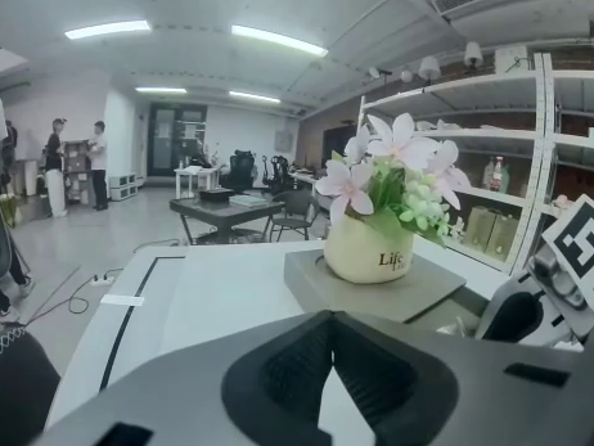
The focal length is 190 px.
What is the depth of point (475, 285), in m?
0.36
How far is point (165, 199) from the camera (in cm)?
361.0
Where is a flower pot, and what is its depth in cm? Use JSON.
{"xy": [361, 255], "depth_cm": 22.4}
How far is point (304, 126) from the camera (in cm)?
551.8
